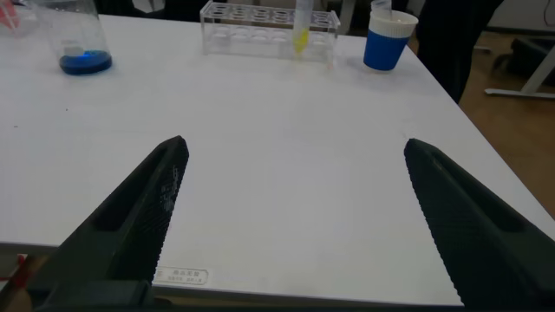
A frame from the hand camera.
The point at x=485, y=57 lies at roughly 2587 mm from the camera.
From where the picture was taken, the point at x=501, y=165 is about 351 mm away.
Measured from the camera, the point at x=354, y=223 is 272 mm away.
Comparing the point at x=105, y=19 with the point at x=492, y=134, the nearer to the camera is the point at x=105, y=19.
From where the picture was taken, the point at x=451, y=133 is about 391 mm away.
The point at x=324, y=130 is at a depth of 375 mm.
The direct distance between the point at x=354, y=223 and the point at x=485, y=57 works out to 3142 mm.
